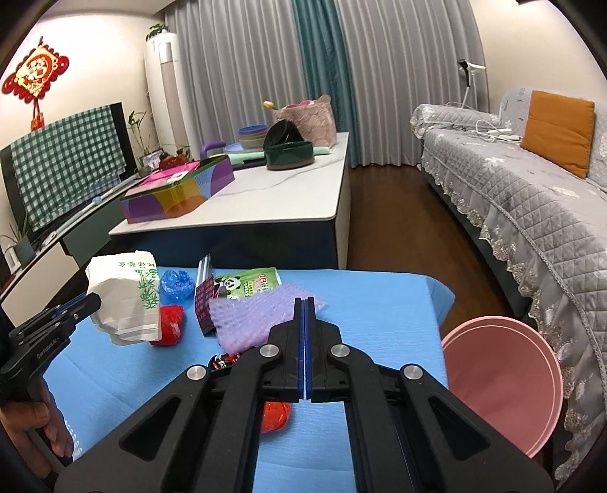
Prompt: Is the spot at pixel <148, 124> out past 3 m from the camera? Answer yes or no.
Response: No.

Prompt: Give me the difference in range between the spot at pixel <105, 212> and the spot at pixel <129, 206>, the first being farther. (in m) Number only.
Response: 0.6

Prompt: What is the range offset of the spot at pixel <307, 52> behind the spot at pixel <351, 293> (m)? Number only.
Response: 1.2

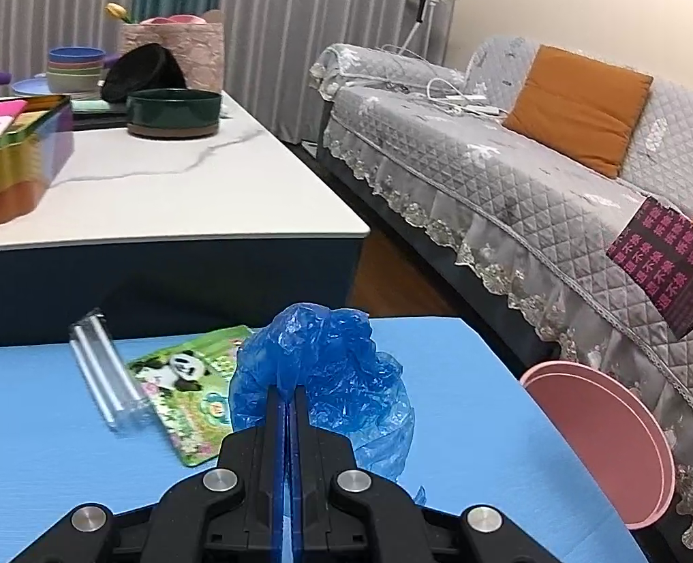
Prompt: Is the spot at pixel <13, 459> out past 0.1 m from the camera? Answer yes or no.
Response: Yes.

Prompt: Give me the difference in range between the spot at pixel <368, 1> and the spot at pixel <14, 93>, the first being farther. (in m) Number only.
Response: 1.4

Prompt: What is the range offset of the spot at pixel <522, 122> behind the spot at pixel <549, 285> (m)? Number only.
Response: 0.6

